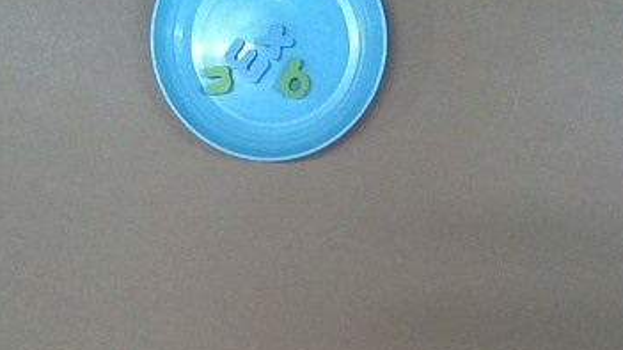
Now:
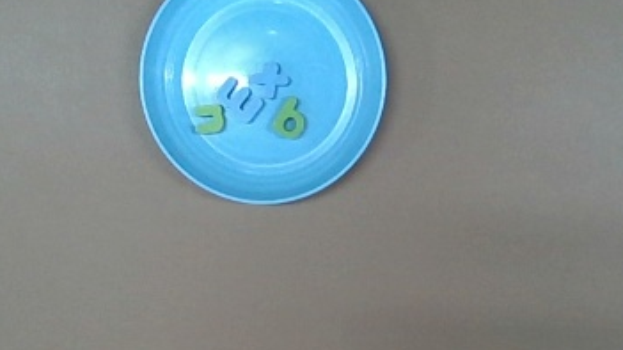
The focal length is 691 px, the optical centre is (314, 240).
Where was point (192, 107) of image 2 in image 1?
[201, 68]
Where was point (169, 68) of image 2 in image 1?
[179, 30]
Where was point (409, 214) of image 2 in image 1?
[409, 170]
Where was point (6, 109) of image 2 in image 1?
[22, 71]
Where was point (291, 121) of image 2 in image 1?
[296, 81]
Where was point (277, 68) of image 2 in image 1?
[282, 30]
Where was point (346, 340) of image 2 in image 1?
[350, 292]
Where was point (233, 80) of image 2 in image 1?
[240, 42]
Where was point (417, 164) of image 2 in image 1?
[418, 122]
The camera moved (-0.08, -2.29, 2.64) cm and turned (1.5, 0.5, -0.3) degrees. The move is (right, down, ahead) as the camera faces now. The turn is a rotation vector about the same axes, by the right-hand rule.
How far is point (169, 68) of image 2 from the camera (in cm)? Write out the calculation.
Match in image 1: (179, 30)
Lens distortion: small
Corrected for the turn = (179, 30) rotated by (-1.5, -0.5, 0.3) degrees = (175, 49)
Disparity in y = 49 − 68 = -19 px
Pixels from centre = 49 − 240 = -191 px
Depth = (focal length × move down − pixels from centre × move ahead) ÷ disparity = (691 × (-2.29) − (-191) × 2.64) ÷ (-19) = (-1582.39 − (-504.24)) ÷ (-19) = -1078.15 ÷ (-19) = 56.7 cm
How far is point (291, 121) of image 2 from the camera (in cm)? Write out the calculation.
Match in image 1: (296, 81)
Lens distortion: small
Corrected for the turn = (296, 81) rotated by (-1.5, -0.5, 0.3) degrees = (291, 100)
Disparity in y = 100 − 121 = -21 px
Pixels from centre = 100 − 240 = -140 px
Depth = (focal length × move down − pixels from centre × move ahead) ÷ disparity = (691 × (-2.29) − (-140) × 2.64) ÷ (-21) = (-1582.39 − (-369.6)) ÷ (-21) = -1212.79 ÷ (-21) = 57.8 cm
